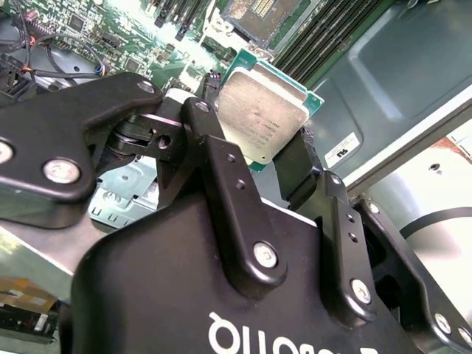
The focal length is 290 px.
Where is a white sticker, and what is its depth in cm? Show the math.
Pixel: (346, 147)
Endpoints: (327, 162), (356, 138)
Size in the image = sqrt((356 - 327)**2 + (162 - 138)**2) = 38 px
True size ~ 2.9 cm
Distance = focal length * true size / size in the image = 290 * 2.9 / 38 = 22.1 cm
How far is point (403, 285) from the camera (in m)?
0.102
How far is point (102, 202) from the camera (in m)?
0.316
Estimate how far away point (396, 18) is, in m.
0.247
